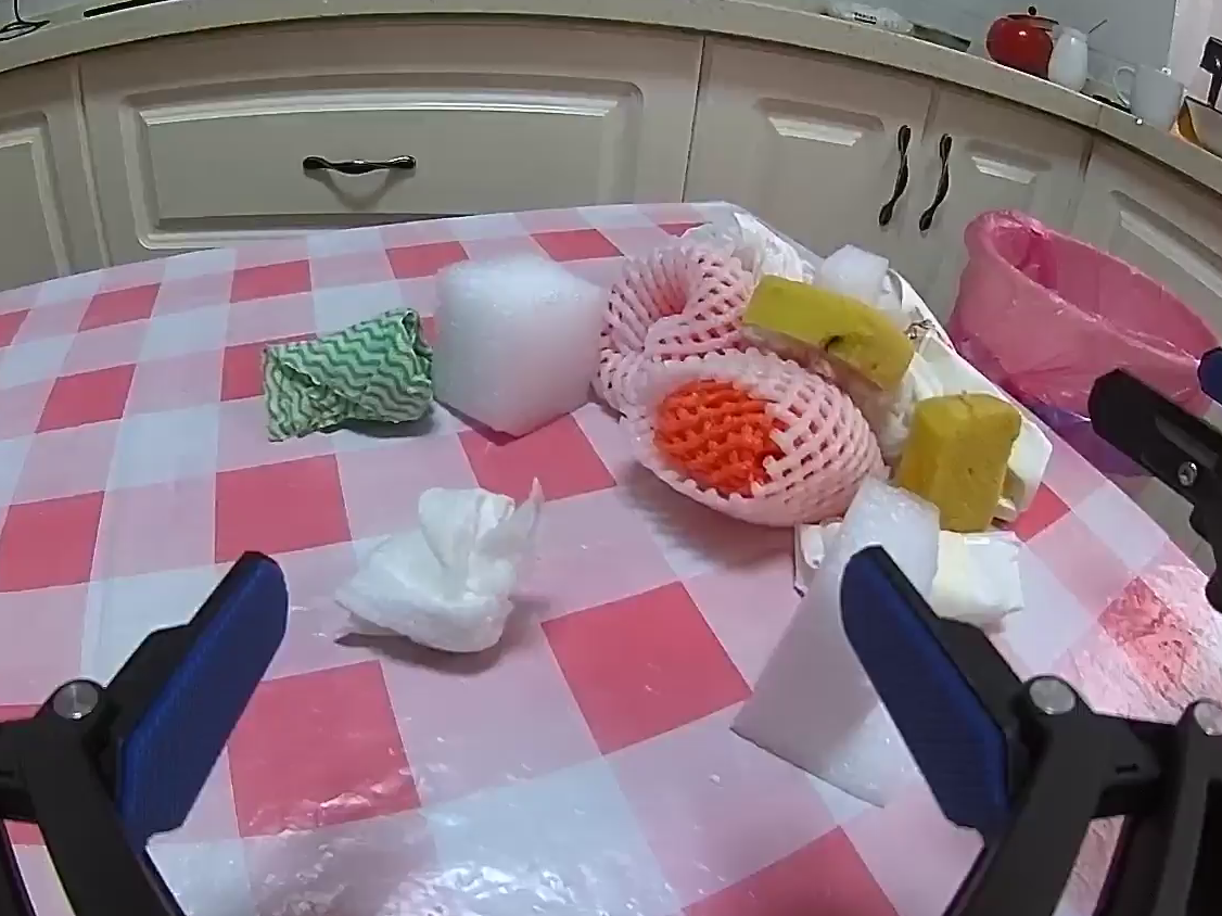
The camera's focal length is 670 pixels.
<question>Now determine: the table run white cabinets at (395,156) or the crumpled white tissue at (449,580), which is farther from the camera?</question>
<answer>table run white cabinets</answer>
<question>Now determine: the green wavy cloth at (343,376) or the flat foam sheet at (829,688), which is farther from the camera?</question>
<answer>green wavy cloth</answer>
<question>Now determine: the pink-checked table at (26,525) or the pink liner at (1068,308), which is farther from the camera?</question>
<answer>pink liner</answer>
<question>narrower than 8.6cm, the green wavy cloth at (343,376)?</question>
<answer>yep</answer>
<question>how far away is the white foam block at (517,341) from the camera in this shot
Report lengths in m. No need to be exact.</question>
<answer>0.28</answer>
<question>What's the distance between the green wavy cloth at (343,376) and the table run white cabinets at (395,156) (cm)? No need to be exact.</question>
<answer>48</answer>
